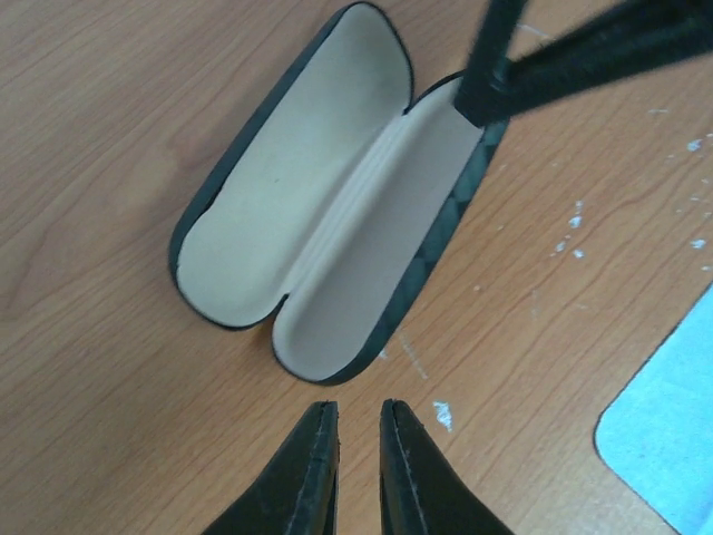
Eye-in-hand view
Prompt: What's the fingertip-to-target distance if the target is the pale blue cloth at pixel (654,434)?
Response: around 0.159 m

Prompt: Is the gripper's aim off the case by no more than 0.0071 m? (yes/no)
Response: no

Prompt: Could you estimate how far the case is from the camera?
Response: around 0.206 m

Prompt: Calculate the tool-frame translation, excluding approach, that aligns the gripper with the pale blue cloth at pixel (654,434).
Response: right: 0.126 m and down: 0.069 m

